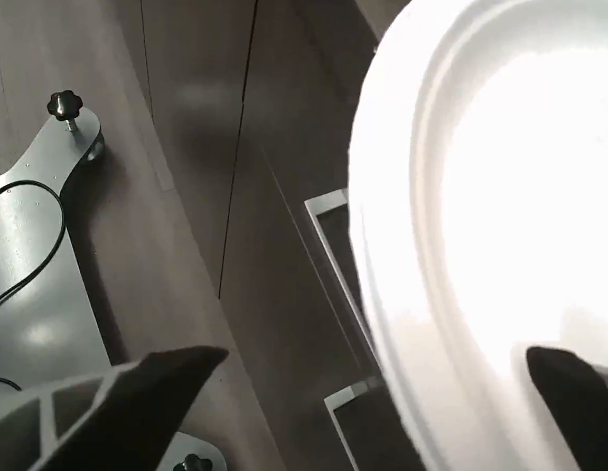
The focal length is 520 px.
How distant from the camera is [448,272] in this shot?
0.427 feet

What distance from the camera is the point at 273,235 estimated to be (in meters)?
0.41

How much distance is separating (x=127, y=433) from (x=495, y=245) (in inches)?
4.11

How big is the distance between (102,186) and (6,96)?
11.90 inches

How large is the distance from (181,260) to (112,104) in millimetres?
377

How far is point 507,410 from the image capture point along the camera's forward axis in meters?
0.12

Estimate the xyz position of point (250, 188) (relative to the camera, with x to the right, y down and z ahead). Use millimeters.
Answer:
(-47, -41, 446)

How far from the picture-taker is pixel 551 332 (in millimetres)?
136

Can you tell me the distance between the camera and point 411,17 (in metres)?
0.15

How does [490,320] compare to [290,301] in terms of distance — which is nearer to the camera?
[490,320]

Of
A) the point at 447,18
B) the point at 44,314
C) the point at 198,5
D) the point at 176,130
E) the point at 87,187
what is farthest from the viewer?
the point at 87,187

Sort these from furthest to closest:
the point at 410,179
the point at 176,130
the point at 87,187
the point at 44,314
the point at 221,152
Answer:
the point at 87,187
the point at 44,314
the point at 176,130
the point at 221,152
the point at 410,179

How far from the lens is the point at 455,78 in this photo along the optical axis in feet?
0.50

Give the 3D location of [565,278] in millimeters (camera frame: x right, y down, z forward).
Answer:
(77, 13, 144)

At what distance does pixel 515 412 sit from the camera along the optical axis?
119mm

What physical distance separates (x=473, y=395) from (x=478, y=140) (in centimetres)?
7.9

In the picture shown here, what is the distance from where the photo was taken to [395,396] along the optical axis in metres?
0.11

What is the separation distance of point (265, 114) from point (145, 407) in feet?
0.88

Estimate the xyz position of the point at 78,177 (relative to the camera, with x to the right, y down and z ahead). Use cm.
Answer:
(-44.0, -11.3, 101.6)

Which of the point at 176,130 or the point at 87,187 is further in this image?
the point at 87,187

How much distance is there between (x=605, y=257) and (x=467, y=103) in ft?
0.22

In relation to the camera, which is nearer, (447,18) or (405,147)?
(405,147)

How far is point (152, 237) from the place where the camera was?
39.11 inches
